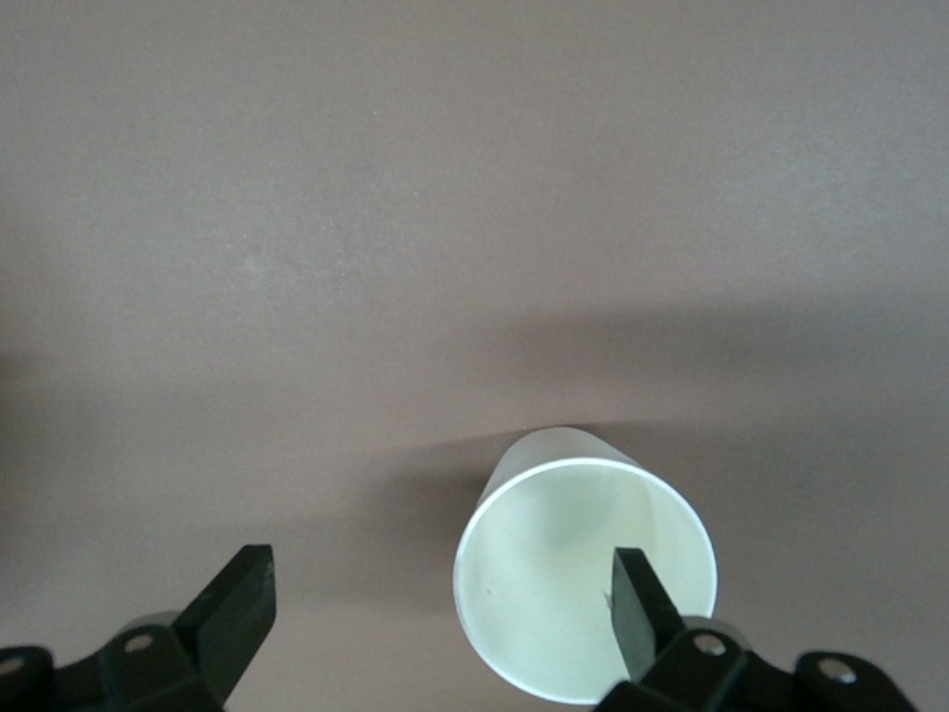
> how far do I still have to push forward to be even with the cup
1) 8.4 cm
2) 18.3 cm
1
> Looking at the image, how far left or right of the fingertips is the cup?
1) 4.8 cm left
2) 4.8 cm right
2
